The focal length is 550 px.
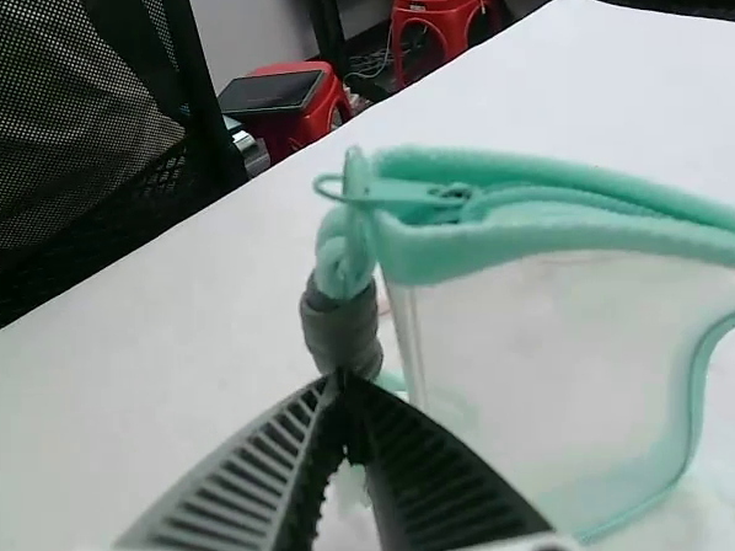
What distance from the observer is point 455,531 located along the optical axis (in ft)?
0.282

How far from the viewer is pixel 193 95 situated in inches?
25.76

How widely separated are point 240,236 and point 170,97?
11.14 inches

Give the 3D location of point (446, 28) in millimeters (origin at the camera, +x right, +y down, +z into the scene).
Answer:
(244, -759, 1714)

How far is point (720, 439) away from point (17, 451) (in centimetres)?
39.2

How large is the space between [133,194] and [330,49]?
171.3 centimetres

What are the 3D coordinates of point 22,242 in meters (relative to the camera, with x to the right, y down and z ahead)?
(-0.359, -0.034, 0.587)

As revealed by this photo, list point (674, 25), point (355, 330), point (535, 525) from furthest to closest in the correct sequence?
1. point (674, 25)
2. point (355, 330)
3. point (535, 525)

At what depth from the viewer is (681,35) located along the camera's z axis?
0.539 m

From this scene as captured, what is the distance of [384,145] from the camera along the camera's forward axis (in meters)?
0.508

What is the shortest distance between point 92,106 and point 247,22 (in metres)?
1.711

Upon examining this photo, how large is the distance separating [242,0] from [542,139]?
1913 mm

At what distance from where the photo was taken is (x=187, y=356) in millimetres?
373

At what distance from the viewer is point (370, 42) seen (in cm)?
224.3

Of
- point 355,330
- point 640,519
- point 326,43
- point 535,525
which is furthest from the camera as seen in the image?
point 326,43

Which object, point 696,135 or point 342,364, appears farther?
point 696,135

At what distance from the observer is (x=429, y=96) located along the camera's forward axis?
55.5 cm

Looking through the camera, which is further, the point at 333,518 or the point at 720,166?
the point at 720,166

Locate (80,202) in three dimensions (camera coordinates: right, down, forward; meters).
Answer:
(-0.313, -0.080, 0.614)

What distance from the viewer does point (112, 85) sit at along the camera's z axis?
58.3 cm

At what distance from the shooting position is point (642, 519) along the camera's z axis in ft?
0.799

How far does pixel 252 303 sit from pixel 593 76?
0.377 m

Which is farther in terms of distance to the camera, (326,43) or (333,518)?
(326,43)
